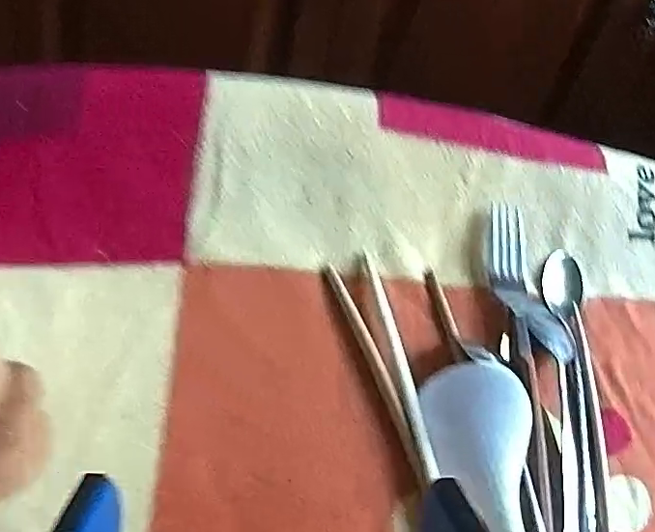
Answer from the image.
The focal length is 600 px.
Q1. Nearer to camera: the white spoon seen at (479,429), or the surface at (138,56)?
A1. The white spoon seen at (479,429).

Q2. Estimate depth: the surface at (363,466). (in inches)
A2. 9.4 inches.

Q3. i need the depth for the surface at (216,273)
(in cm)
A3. 28.8 centimeters.

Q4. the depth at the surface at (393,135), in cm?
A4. 32.8 centimeters.

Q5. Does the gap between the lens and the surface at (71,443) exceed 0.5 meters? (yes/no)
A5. No.

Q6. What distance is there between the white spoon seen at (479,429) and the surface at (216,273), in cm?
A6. 14.4 centimeters.

